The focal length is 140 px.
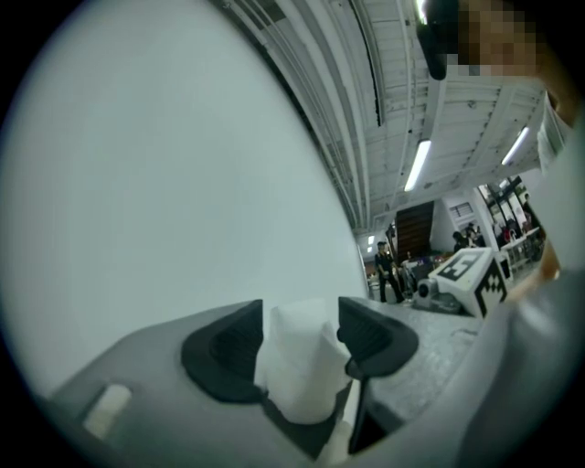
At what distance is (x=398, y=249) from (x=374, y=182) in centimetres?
251.1

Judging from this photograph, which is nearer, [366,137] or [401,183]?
[366,137]

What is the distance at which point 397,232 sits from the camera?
129.50 inches

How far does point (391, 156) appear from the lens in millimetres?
1673

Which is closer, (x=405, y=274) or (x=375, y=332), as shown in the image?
(x=375, y=332)

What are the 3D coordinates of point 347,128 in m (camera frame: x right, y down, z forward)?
(0.488, -0.970, 1.041)

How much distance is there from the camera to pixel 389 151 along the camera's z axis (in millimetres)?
1585

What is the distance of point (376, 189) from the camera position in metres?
2.35

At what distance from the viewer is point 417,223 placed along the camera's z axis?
2961mm

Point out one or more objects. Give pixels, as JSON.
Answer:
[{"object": "ribbed white ceiling", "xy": [320, 82]}]

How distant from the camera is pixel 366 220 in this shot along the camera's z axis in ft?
9.93

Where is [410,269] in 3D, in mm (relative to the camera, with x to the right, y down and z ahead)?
(2696, 828, 2594)

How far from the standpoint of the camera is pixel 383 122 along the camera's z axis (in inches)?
41.17

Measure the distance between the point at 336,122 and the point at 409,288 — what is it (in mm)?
4012

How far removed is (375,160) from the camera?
5.763 feet

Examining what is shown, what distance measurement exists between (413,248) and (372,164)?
120.46 inches

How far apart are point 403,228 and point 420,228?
495 mm

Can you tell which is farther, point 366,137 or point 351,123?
point 366,137
